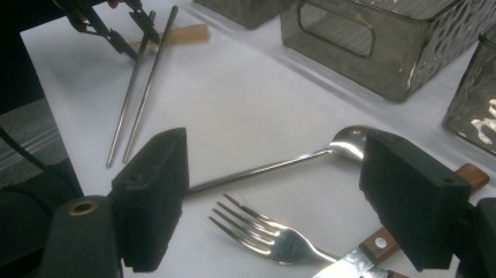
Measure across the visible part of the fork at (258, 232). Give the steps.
Real size ~ 7.5 cm
Edges: (214, 210), (319, 264)
Size in pixels = sqrt((319 - 214)**2 + (264 - 210)**2) = 118 px
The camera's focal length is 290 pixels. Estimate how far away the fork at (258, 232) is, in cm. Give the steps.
Depth = focal length * real size / size in pixels = 290 * 7.5 / 118 = 18.4 cm
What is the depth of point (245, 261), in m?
0.179
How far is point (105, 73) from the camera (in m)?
0.343
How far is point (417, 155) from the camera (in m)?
0.079
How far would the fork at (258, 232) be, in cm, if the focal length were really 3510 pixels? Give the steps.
Depth = focal length * real size / size in pixels = 3510 * 7.5 / 118 = 223.1 cm
